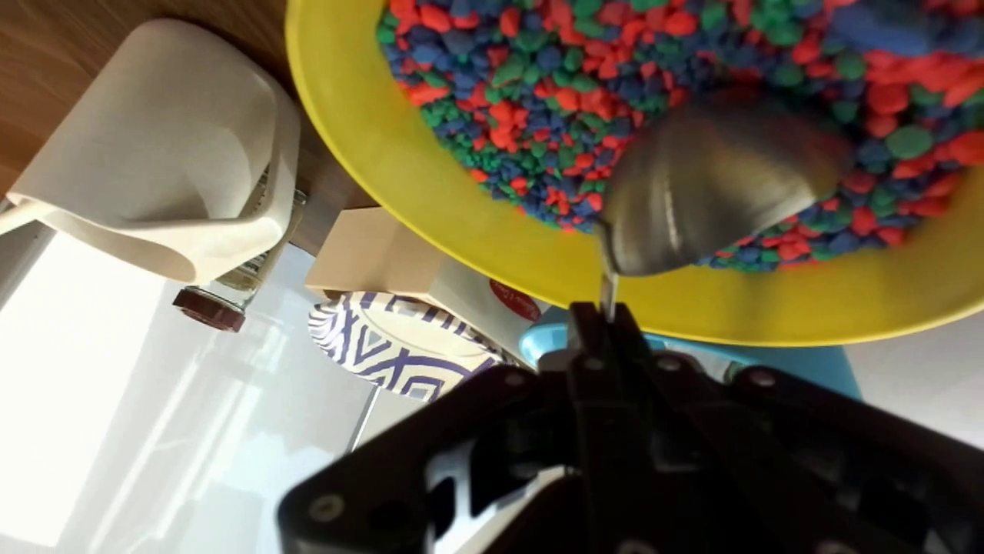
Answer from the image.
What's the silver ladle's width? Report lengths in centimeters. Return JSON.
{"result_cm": 3.4}

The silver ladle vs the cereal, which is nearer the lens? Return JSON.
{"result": "silver ladle"}

